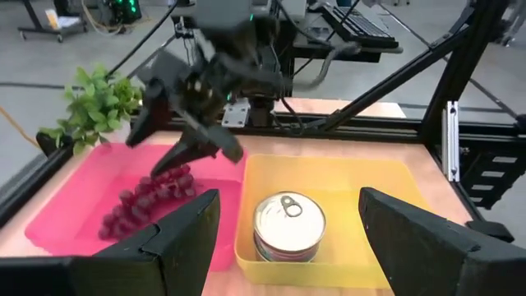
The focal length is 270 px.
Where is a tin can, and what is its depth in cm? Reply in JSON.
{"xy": [289, 217], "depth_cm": 32.4}
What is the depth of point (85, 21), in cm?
390.6
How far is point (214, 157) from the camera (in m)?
0.346
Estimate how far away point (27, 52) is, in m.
3.296
